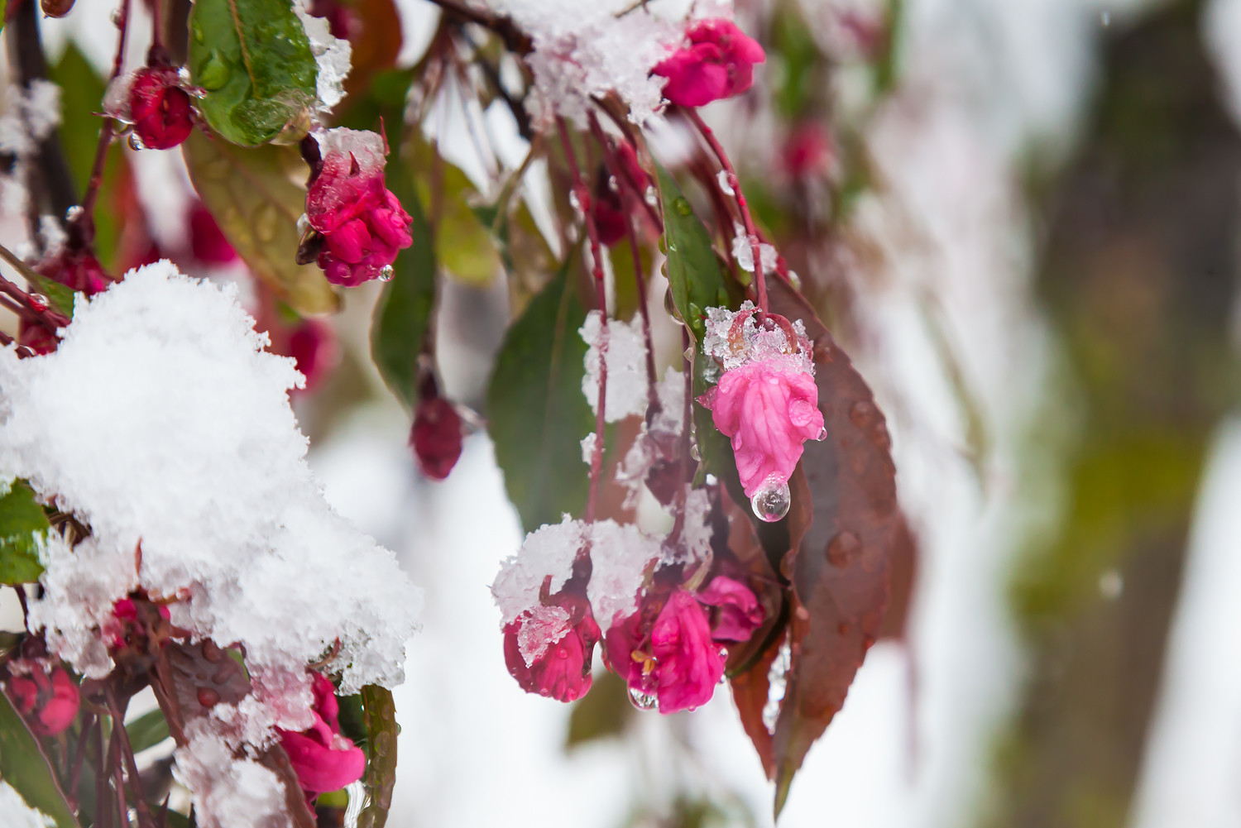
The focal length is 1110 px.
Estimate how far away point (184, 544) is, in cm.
10.8
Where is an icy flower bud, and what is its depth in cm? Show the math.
Location: (764, 396)
Endpoints: (749, 302), (781, 515)
Size in the image = √((781 − 749)² + (515 − 302)²) = 215 px
Real size ≈ 2.1 cm
Depth = focal length × real size ÷ size in the image = 1110 × 2.1 ÷ 215 = 10.8 cm
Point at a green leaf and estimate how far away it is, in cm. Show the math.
Location: (692, 304)
Endpoints: (660, 165), (737, 500)
Size in the image = √((737 − 660)² + (500 − 165)²) = 344 px
Real size ≈ 3.7 cm
Depth = focal length × real size ÷ size in the image = 1110 × 3.7 ÷ 344 = 11.9 cm
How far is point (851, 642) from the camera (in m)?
0.126
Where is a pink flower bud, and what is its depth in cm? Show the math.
Location: (355, 208)
Endpoints: (345, 129), (364, 280)
Size in the image = √((364 − 345)² + (280 − 129)²) = 152 px
Real size ≈ 1.6 cm
Depth = focal length × real size ÷ size in the image = 1110 × 1.6 ÷ 152 = 11.7 cm
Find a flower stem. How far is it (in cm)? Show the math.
Location: (601, 303)
Endpoints: (563, 121), (593, 519)
Size in the image = √((593 − 563)² + (519 − 121)²) = 399 px
Real size ≈ 4.7 cm
Depth = focal length × real size ÷ size in the image = 1110 × 4.7 ÷ 399 = 13.1 cm
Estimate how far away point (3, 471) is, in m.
0.104
